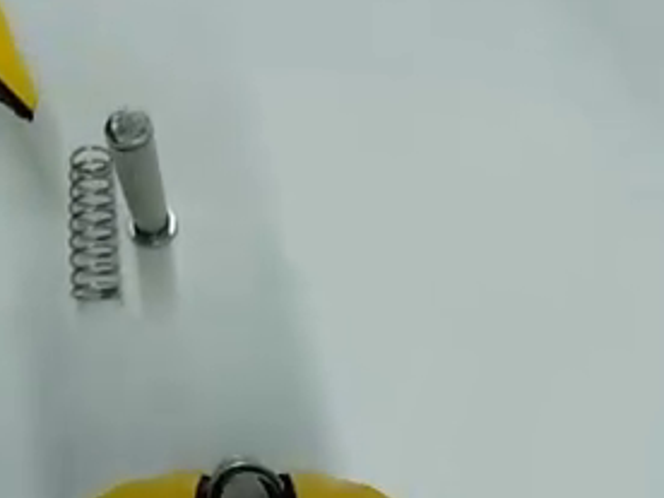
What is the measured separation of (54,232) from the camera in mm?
156

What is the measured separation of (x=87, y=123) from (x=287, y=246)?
0.298ft

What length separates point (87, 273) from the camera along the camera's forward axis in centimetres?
15.2

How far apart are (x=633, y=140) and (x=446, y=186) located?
5.31 inches

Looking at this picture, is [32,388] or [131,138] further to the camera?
[32,388]

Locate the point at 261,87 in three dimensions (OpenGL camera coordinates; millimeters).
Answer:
(-27, 65, -198)

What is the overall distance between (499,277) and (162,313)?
12.1 cm

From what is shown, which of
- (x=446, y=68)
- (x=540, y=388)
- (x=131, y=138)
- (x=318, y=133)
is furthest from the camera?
(x=446, y=68)

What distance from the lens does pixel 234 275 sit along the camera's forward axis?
16.3cm

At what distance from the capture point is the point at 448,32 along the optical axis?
0.24 m

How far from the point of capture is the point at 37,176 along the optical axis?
0.16m

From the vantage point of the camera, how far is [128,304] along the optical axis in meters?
0.15

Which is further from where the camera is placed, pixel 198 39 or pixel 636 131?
pixel 636 131

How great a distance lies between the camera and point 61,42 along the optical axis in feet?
0.62

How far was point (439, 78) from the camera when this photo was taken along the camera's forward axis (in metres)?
0.22

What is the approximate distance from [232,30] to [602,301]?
19.6cm

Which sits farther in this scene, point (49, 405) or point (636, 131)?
point (636, 131)

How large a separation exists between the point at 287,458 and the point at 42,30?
8.21 inches

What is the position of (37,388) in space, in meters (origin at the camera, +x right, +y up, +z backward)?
(-0.089, -0.044, -0.134)

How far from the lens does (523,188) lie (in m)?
0.20

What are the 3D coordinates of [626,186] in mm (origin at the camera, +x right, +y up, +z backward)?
(149, 30, -223)

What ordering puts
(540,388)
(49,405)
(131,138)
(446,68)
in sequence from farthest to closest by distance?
(446,68) → (540,388) → (49,405) → (131,138)

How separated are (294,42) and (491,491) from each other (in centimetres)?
19.4
